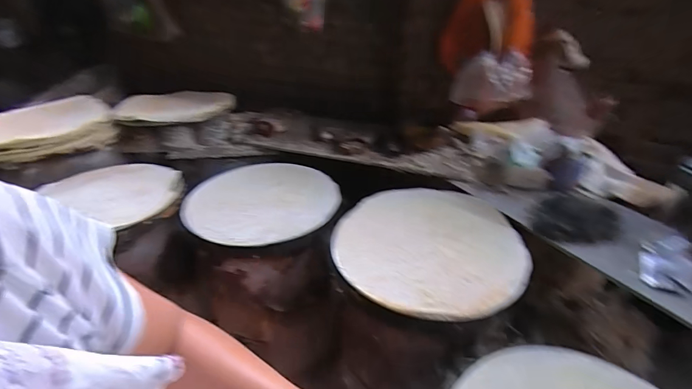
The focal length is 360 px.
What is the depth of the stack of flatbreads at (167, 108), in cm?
121.1
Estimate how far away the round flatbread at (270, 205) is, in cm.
89.2
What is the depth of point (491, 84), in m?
0.887
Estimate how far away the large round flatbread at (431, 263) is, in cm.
72.0
